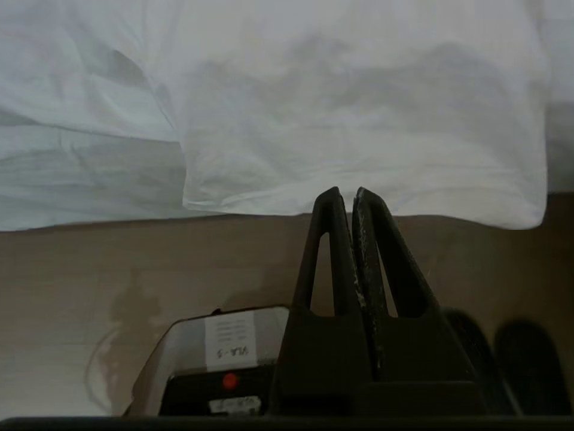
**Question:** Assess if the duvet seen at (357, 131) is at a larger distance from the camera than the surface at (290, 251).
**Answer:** Nope

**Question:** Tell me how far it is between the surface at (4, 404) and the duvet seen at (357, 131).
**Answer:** Approximately 1.322 metres.

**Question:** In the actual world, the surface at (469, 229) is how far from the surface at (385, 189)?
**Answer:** Approximately 0.606 metres.

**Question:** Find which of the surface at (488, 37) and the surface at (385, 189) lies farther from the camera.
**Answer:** I'd go with the surface at (385, 189).

